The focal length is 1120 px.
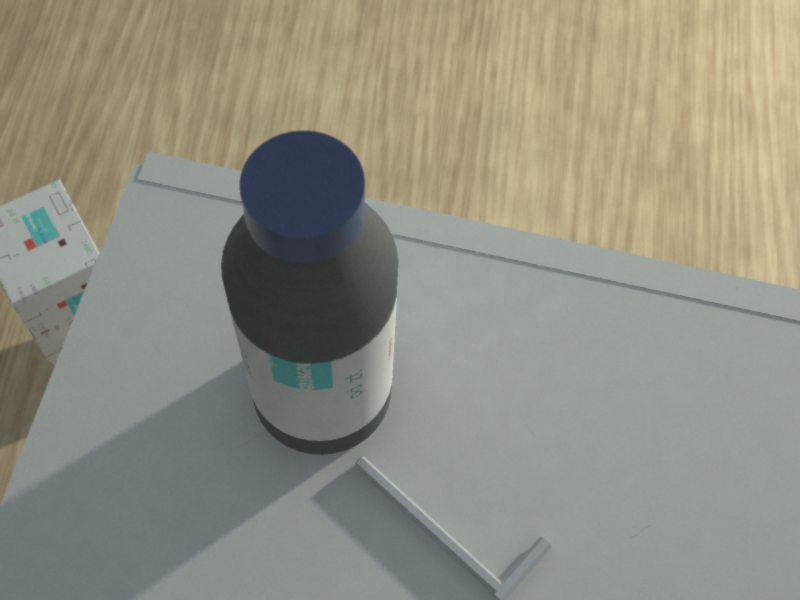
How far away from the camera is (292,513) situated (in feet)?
1.217

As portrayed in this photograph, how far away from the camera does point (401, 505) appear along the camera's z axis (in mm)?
369

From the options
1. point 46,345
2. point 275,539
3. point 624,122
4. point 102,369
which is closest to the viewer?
point 275,539

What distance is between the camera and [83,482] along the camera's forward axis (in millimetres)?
374

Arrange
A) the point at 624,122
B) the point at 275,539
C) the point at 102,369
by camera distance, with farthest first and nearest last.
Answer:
the point at 624,122 > the point at 102,369 > the point at 275,539

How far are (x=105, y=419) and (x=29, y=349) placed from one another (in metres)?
0.604

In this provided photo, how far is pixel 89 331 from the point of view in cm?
39.7

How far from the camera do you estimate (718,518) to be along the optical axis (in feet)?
1.228

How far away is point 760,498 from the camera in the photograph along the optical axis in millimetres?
378

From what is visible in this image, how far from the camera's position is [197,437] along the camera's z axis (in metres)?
0.381

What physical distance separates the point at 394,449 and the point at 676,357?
4.18 inches

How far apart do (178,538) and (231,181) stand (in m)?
0.136

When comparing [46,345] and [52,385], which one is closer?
[52,385]

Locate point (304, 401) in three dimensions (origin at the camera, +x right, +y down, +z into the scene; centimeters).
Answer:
(-2.8, 3.0, 33.4)

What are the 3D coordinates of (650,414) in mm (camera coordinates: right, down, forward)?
(87, 40, 390)

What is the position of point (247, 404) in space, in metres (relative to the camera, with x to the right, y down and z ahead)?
(-0.053, 0.036, 0.387)

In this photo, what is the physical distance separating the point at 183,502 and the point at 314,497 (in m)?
0.043

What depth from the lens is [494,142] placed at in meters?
1.051

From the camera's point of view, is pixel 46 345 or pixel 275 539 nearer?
pixel 275 539

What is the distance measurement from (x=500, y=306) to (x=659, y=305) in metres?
0.058

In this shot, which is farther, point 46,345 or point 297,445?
point 46,345

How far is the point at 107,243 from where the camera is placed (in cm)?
41.3

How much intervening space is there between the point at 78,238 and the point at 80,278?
0.027 meters
